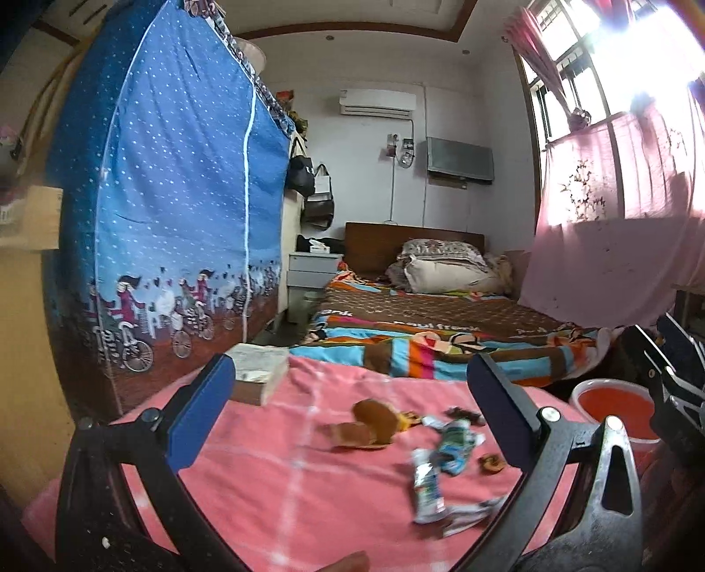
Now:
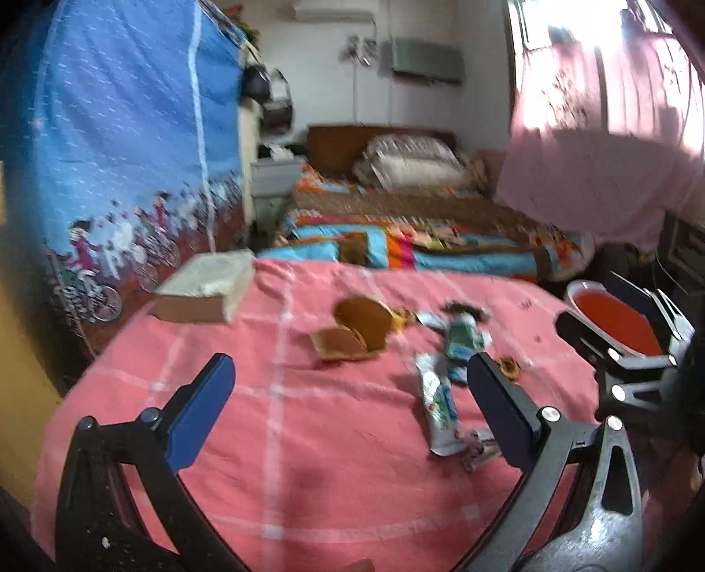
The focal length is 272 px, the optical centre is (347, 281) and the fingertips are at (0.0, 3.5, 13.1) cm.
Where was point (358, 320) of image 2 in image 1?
[372, 419]
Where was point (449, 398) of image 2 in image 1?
[435, 482]
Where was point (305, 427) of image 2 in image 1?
[318, 492]
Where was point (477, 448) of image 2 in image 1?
[453, 518]
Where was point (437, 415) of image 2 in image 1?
[423, 494]
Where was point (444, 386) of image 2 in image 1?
[433, 473]
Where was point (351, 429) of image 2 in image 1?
[354, 497]
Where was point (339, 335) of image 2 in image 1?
[355, 429]
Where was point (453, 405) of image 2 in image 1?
[438, 488]
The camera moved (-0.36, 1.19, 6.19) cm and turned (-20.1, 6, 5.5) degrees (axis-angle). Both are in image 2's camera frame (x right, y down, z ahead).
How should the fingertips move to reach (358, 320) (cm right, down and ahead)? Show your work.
Match in image 1: (372, 419)
Lens distortion: small
Corrected for the turn = (372, 419) rotated by (20.1, -6, -5.5) degrees = (350, 312)
Parallax in x = 350 − 358 = -8 px, too small to triangulate
Depth by eye ≈ 21.1 cm
Right of the camera = (x − centre x) × depth ÷ focal length = (358 − 347) × 21.1 ÷ 272 = 0.9 cm
Down from the camera = (y − centre y) × depth ÷ focal length = (320 − 281) × 21.1 ÷ 272 = 3.0 cm
Offset = (right, down, depth) − fingertips = (0.9, 3.0, 21.1) − (0.0, 3.5, 13.1) = (0.9, -0.5, 8.0) cm
Would closing now pinch that exact spot? no
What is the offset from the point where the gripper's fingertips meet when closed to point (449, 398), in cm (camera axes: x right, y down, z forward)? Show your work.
Match in image 1: (435, 482)
Lens distortion: too large to triangulate
Depth by eye ≈ 16.1 cm
Right of the camera ≈ 6.8 cm
Down from the camera ≈ 7.9 cm
Offset = (right, down, depth) − fingertips = (6.8, 7.9, 16.1) − (0.0, 3.5, 13.1) = (6.8, 4.4, 3.0) cm
Would closing now pinch that exact spot? no
